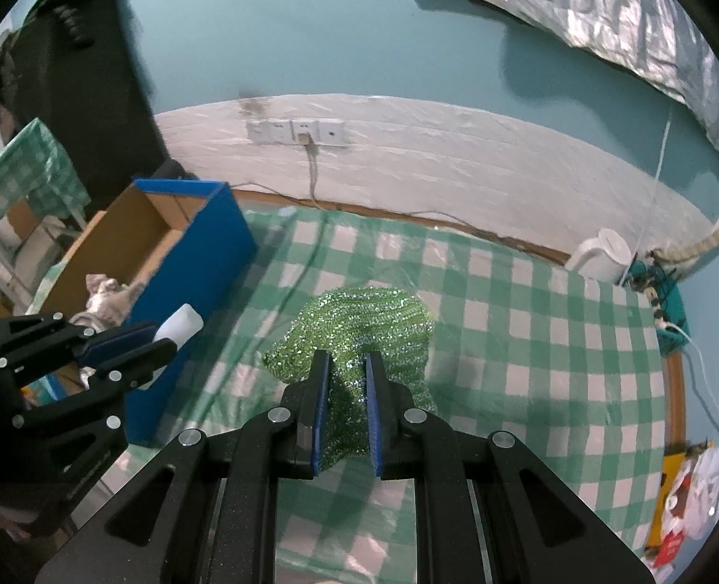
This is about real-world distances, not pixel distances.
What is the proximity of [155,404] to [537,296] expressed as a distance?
46.7 cm

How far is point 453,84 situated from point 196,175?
1.047m

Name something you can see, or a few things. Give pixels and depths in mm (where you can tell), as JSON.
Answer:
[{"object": "white kettle", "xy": [599, 255]}, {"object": "blue cardboard box", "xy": [195, 260], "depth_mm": 270}, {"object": "sparkly green cloth", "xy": [359, 321], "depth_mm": 129}, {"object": "checked tablecloth", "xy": [524, 349], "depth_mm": 295}]

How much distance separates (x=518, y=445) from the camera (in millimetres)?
63

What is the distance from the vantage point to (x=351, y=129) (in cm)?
70.9

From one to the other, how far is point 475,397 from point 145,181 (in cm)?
52.3

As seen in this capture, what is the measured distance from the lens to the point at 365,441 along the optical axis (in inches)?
4.31

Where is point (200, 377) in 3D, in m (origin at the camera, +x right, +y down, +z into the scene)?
(-0.170, 0.093, 0.270)

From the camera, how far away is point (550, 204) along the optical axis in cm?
66.8

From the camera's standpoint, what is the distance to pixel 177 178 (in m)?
0.932

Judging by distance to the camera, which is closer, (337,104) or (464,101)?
(464,101)

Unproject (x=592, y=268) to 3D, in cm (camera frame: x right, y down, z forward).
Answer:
(59.3, -5.6, 56.3)

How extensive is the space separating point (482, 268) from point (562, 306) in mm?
124

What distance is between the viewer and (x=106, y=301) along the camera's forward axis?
21.3 centimetres

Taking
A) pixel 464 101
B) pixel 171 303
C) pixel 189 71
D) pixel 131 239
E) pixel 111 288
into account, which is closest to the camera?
pixel 171 303

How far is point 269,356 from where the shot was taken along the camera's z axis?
13.1cm

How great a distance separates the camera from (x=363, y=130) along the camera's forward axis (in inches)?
27.62

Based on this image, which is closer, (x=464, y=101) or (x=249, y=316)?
(x=249, y=316)
